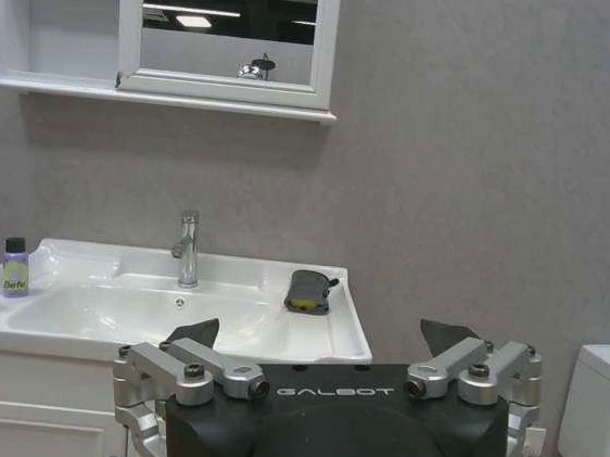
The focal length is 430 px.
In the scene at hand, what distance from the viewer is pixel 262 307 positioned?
98.8 centimetres

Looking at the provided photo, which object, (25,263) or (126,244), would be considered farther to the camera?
(126,244)

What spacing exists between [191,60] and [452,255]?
0.807 metres

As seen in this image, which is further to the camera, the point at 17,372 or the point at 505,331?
the point at 505,331

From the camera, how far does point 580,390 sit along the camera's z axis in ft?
3.726

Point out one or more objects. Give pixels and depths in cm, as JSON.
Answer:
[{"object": "yellow-green label", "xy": [15, 267], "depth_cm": 84.7}, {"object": "small dark grey folded towel", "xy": [307, 292], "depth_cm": 98.0}]

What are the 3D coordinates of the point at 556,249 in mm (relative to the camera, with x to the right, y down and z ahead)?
(660, 54, 1114)

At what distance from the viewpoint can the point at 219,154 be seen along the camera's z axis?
3.506 feet

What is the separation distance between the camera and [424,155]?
1.074 meters

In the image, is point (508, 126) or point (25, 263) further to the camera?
point (508, 126)

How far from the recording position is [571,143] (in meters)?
1.069

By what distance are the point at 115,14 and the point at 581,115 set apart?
1.162m

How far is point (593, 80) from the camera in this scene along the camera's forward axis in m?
1.044

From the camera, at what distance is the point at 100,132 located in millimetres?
1056

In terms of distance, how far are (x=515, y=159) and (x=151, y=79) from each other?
0.895m

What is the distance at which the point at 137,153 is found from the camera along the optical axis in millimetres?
1065

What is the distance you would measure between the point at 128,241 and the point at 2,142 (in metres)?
0.397

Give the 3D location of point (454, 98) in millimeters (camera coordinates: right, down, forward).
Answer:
(369, -322, 1050)
